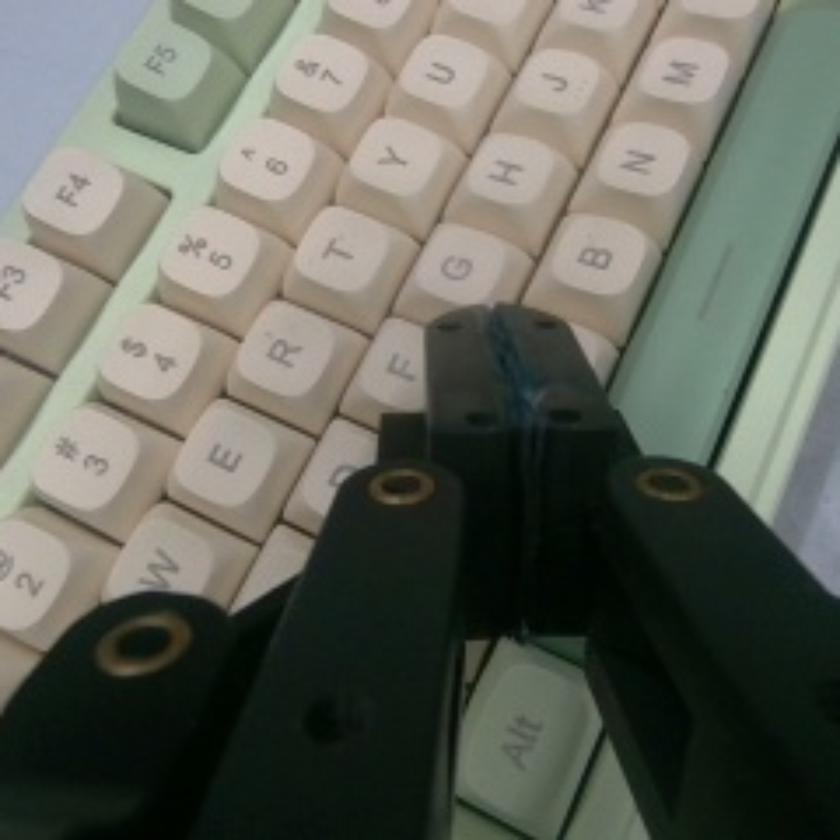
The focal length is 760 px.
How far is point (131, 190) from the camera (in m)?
0.128
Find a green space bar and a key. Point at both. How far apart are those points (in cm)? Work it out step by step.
Green space bar: pixel (677, 390), depth ≈ 11.0 cm
Key: pixel (92, 208), depth ≈ 12.5 cm
Offset in the image plane ≈ 9.7 cm
Depth offset = 12.5 - 11.0 = 1.5 cm
Total distance = √(offset in the image plane² + depth offset²) = √(9.7² + 1.5²) = 9.8 cm
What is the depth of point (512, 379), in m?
0.093
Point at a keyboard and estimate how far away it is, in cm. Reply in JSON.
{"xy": [334, 166], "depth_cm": 12.9}
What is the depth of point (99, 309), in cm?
12.9
